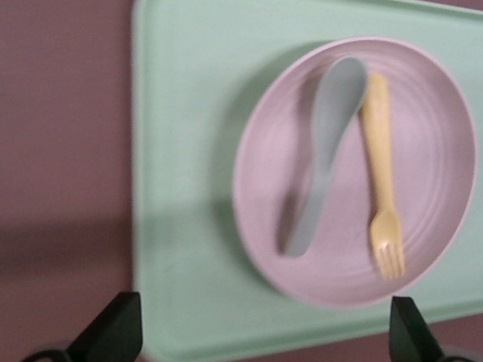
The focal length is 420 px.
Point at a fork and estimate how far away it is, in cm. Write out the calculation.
Pixel: (384, 228)
Endpoints: (370, 74), (389, 279)
Size in pixels = √((389 - 370)² + (279 - 74)²) = 206 px
Actual size ≈ 16.1 cm
Depth = focal length · actual size / size in pixels = 420 · 16.1 / 206 = 32.8 cm
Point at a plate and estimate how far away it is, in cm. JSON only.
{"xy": [433, 134], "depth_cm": 33.9}
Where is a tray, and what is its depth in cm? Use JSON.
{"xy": [218, 33], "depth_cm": 26.9}
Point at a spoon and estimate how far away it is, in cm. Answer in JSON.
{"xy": [341, 90], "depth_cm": 29.8}
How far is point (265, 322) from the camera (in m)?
0.31
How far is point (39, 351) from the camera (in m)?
0.11
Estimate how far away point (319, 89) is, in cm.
29.5
